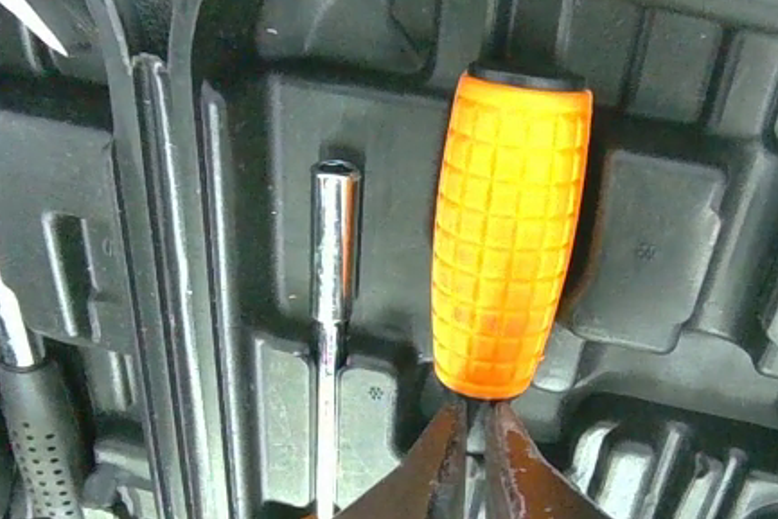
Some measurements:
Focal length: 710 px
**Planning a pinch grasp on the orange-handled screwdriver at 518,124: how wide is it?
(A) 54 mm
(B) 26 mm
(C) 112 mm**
(B) 26 mm

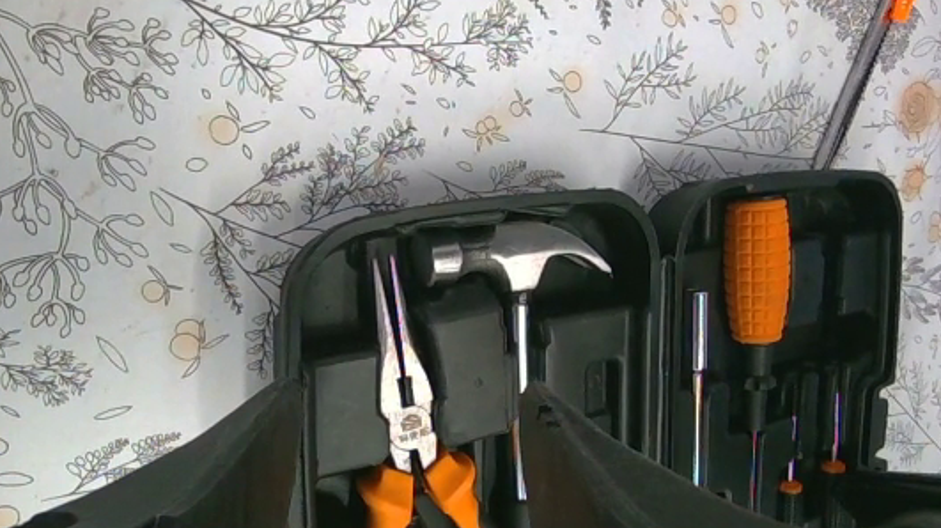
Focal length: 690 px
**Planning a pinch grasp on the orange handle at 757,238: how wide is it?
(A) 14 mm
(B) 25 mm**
(B) 25 mm

